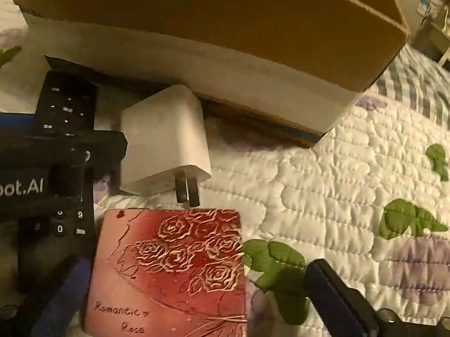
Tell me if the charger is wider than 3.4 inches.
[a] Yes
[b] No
[b]
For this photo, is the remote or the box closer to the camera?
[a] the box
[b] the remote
[a]
